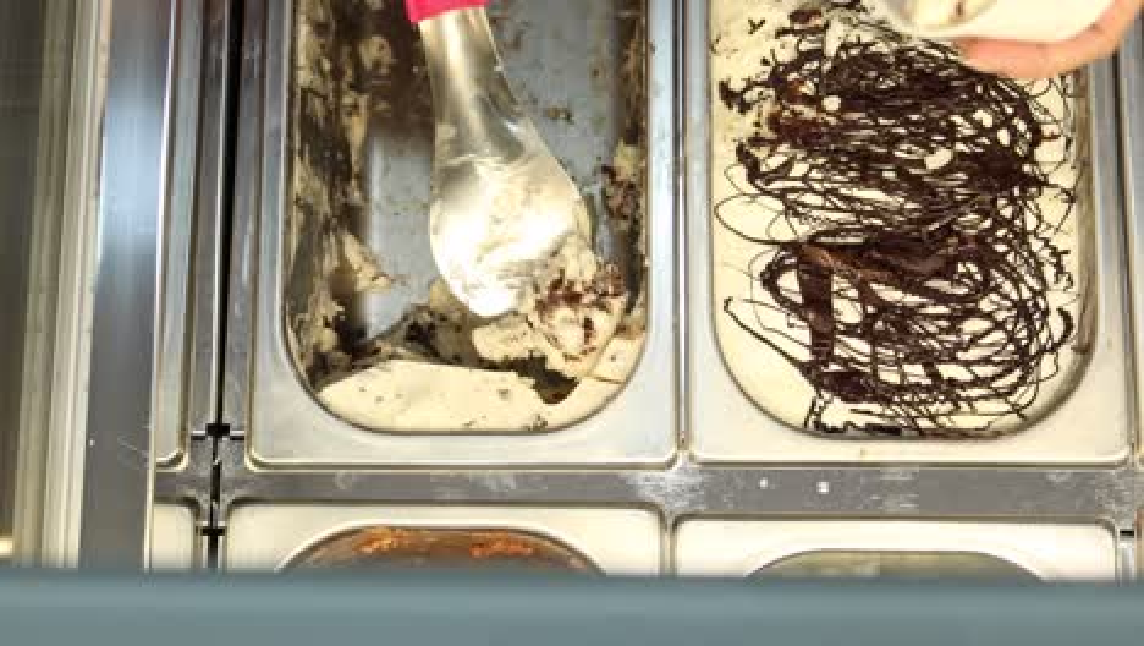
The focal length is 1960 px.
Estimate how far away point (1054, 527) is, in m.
0.729
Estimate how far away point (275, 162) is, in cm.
78.2
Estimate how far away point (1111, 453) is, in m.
0.731
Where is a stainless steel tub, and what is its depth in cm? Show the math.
Position in the image: (895, 544)
Endpoints: (675, 544), (1115, 549)
Size in the image = sqrt((1115 - 675)**2 + (549 - 544)**2) = 440 px
Physical size ~ 16.5 cm
Distance from the camera = focal length * physical size / size in the image = 1960 * 16.5 / 440 = 73.5 cm
